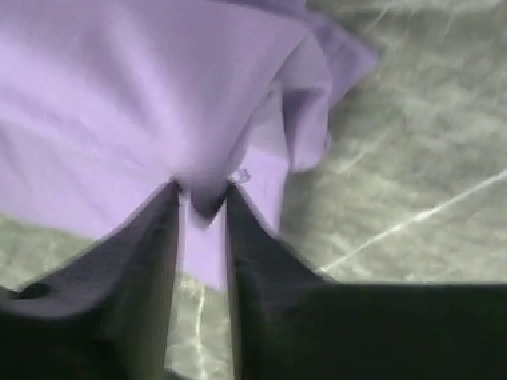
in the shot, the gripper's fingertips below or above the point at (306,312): Above.
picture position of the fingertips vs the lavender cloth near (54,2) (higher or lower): Lower.
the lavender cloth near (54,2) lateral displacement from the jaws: 5.6 centimetres to the left.
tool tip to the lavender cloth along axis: 7.7 centimetres.
